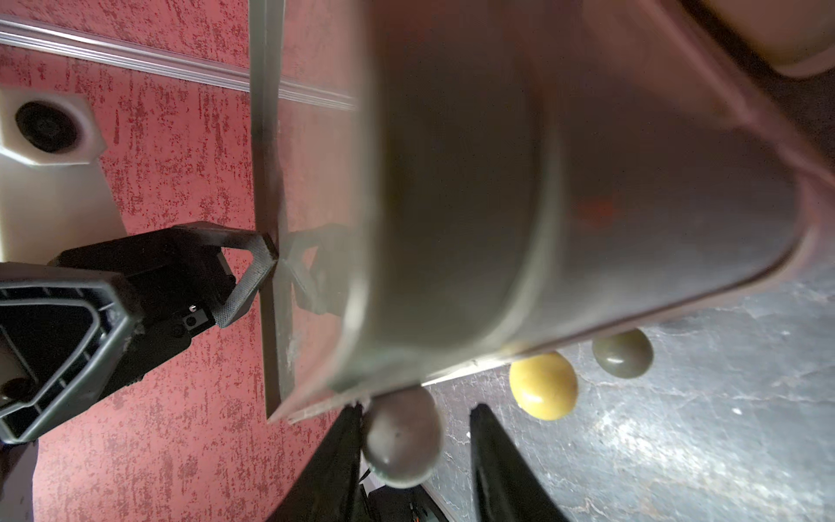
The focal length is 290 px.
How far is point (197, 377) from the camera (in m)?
0.612
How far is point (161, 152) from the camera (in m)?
0.604
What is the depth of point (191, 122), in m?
0.630
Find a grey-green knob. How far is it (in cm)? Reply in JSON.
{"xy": [402, 436], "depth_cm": 8.5}
